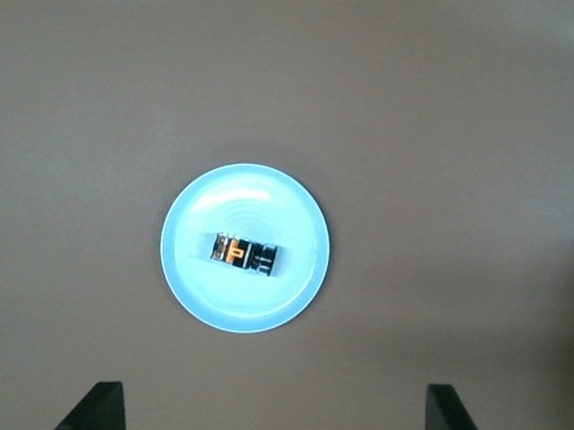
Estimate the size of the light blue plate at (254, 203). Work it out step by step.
Physical size: about 18.6 cm
Edge pixels: (244, 164), (244, 332)
Size in pixels = 332 - 164 = 168 px
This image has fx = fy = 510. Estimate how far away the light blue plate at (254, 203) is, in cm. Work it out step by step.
Distance = focal length * physical size / size in pixels = 510 * 18.6 / 168 = 56.5 cm
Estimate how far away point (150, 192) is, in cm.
58.5
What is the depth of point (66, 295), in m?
0.586
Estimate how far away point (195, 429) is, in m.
0.581
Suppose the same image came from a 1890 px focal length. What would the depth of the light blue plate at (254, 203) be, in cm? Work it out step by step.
Distance = focal length * physical size / size in pixels = 1890 * 18.6 / 168 = 209.2 cm
